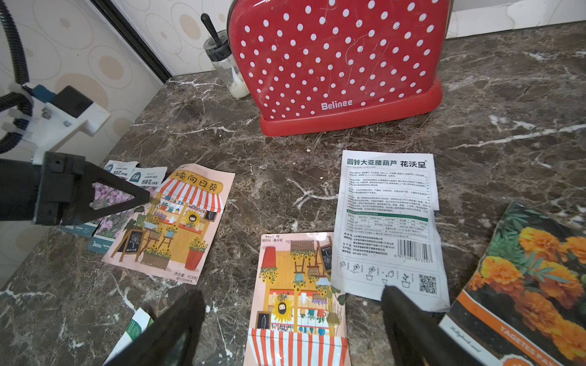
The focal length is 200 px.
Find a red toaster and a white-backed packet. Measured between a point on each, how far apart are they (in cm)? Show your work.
Red toaster: pixel (337, 62), depth ≈ 24.3 cm
White-backed packet: pixel (388, 221), depth ≈ 23.8 cm
Gap across the image ≈ 18.4 cm
Depth gap = 24.3 − 23.8 = 0.5 cm
Distance = √(gap across the image² + depth gap²) = √(18.4² + 0.5²) = 18.4 cm
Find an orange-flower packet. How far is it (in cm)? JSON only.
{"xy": [532, 278], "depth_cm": 17.8}
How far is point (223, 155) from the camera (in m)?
0.40
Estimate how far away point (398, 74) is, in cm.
24.7
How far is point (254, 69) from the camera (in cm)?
26.8
